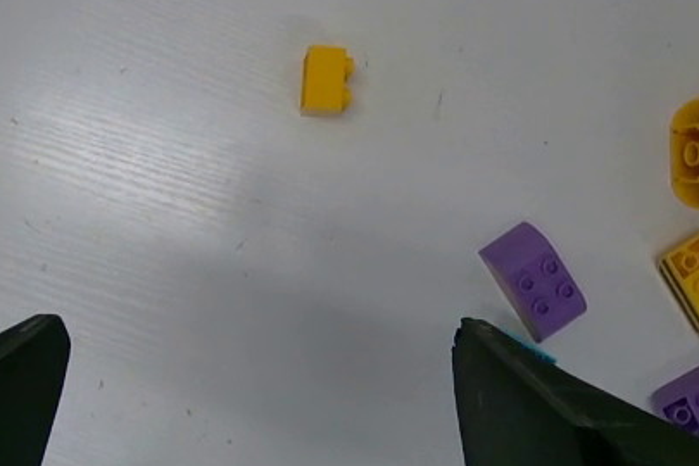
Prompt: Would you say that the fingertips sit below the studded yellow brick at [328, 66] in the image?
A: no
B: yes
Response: B

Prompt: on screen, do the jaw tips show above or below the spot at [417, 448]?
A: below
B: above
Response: B

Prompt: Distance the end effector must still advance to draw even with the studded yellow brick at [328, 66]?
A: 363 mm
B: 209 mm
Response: B

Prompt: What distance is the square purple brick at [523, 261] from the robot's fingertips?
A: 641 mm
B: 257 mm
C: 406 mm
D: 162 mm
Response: B

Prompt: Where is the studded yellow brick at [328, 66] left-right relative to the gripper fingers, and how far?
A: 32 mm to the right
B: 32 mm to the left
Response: A

